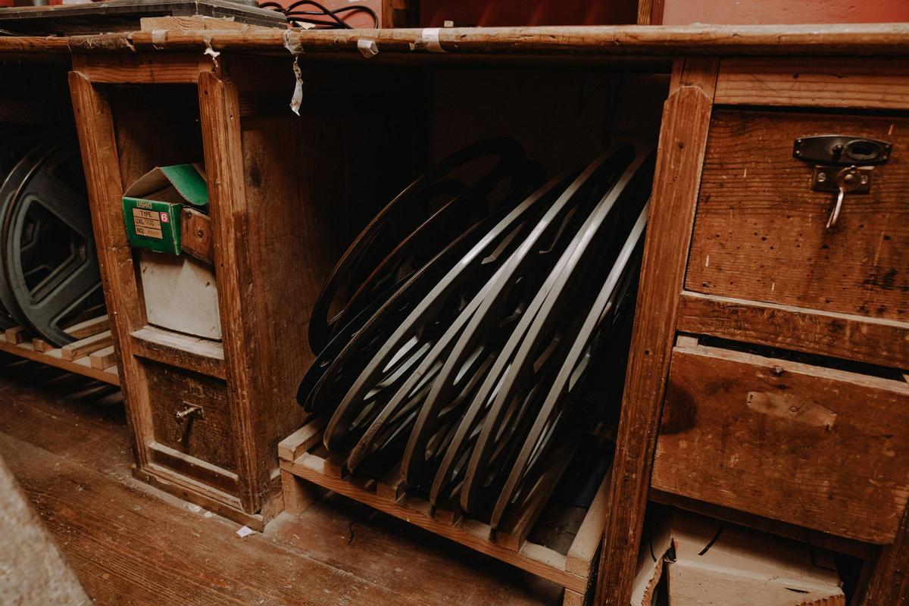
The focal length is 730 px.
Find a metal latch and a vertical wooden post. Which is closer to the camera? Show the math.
Metal latch: pixel (841, 164), depth: about 76.2 cm
Vertical wooden post: pixel (232, 276), depth: about 111.3 cm
Comparison: 76.2 < 111.3
Closer to the camera: metal latch
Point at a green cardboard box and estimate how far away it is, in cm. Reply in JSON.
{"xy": [162, 205], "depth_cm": 116.1}
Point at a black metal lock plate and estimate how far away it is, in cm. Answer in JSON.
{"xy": [841, 150], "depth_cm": 75.8}
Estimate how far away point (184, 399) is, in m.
1.278
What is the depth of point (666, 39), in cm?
78.0
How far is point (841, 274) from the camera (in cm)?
79.1
